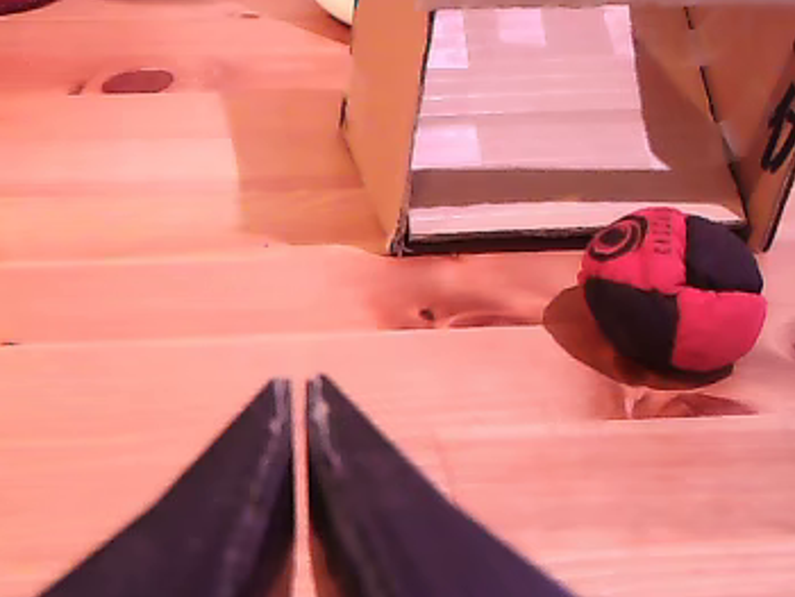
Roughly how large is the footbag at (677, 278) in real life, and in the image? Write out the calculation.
True span ≈ 5.3 cm
Endpoints: (647, 369), (698, 216)
Span in the image = sqrt((698 - 647)^2 + (369 - 216)^2) = 161 px
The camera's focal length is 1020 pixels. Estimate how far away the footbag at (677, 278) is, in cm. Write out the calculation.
Depth = focal length * true span / span in the image = 1020 * 5.3 / 161 = 33.6 cm
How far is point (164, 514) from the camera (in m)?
0.093
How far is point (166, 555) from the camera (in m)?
0.085
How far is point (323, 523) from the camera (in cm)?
10.1
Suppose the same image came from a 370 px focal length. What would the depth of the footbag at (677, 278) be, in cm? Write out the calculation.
Depth = focal length * true span / span in the image = 370 * 5.3 / 161 = 12.2 cm
